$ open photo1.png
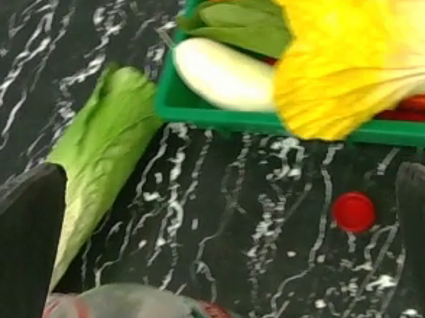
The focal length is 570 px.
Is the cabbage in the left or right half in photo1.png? left
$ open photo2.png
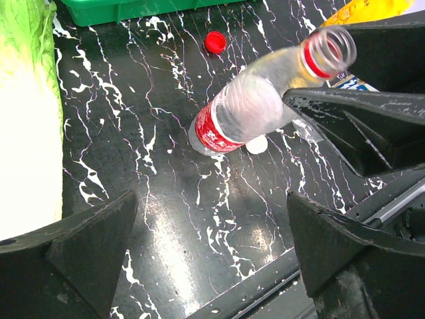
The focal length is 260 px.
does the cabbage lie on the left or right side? left
